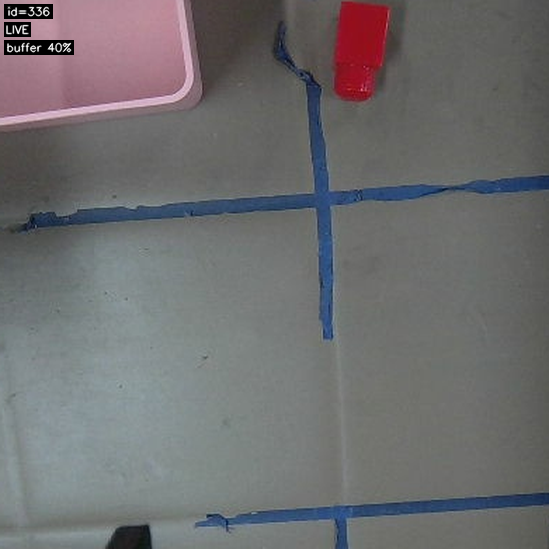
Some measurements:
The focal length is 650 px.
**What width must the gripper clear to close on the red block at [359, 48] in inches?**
About 1.2 inches, judging by the image.

